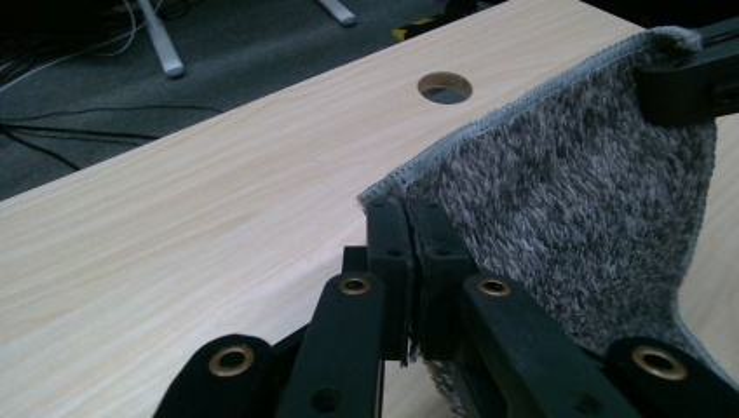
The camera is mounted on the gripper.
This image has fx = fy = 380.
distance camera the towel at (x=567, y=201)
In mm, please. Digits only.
138
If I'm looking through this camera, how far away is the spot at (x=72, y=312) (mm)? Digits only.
221
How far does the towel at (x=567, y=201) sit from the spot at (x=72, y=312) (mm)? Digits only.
268
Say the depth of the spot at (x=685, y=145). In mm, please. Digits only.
137
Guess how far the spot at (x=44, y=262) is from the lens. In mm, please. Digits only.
241
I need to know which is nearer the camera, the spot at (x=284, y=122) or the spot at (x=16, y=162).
spot at (x=284, y=122)
